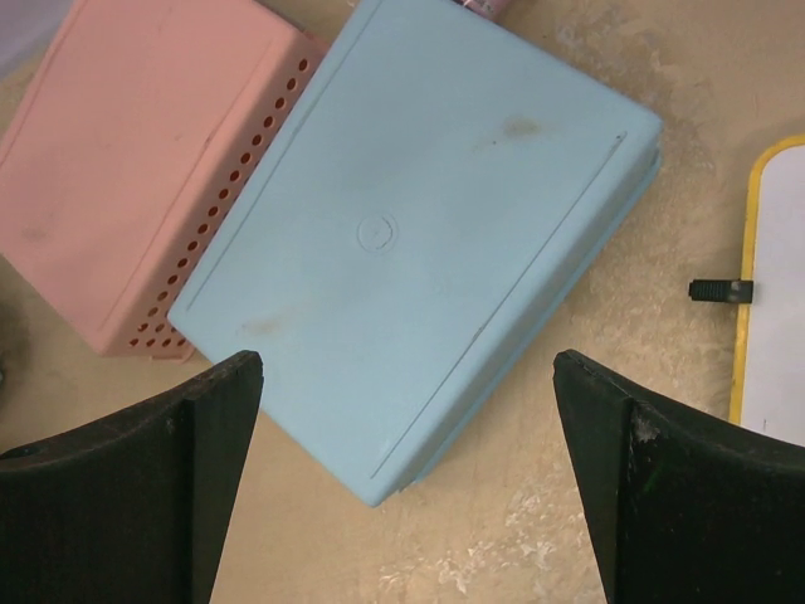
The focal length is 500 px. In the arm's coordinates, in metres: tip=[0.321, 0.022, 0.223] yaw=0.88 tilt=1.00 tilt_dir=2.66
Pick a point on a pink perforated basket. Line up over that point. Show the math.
Pink perforated basket: pixel (155, 106)
Where the gripper would land: (484, 353)
Gap right in the image ≈ -0.225 m
Gap up in the image ≈ 0.171 m
Image right, in the arm's axes = (cos(yaw), sin(yaw)) = (cos(0.88), sin(0.88)) = (0.637, 0.771)
Image up, in the arm's axes = (-sin(yaw), cos(yaw)) = (-0.771, 0.637)
Move = gap right × image right + gap up × image up = -0.225 × (0.637, 0.771) + 0.171 × (-0.771, 0.637) = (-0.275, -0.065) m
Goal = tip + move = (0.321, 0.022) + (-0.275, -0.065) = (0.046, -0.043) m
Length of the move = √((-0.275)² + (-0.065)²) = 0.283 m
Already lined up (within 0.02 m)? 0.283 ≥ 0.02, so no
